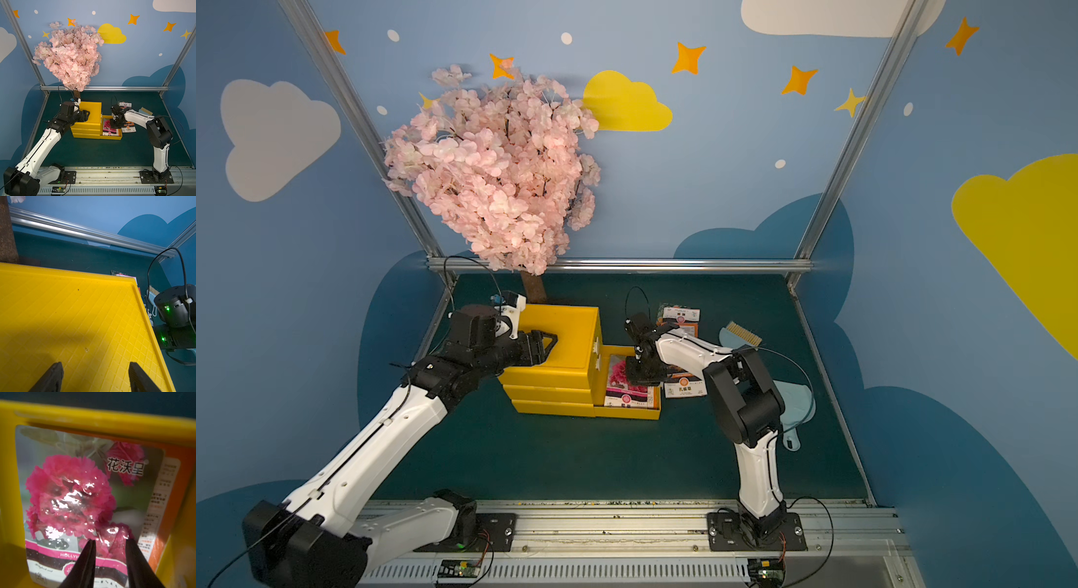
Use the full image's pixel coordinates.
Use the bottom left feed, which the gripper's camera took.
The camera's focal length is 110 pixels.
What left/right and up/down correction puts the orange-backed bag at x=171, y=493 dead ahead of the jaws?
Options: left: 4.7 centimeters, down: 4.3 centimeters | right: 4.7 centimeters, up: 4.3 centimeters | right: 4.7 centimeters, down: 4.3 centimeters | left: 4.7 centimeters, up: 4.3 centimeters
right: 4.7 centimeters, up: 4.3 centimeters
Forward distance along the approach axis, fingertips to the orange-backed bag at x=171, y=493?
1.5 centimeters
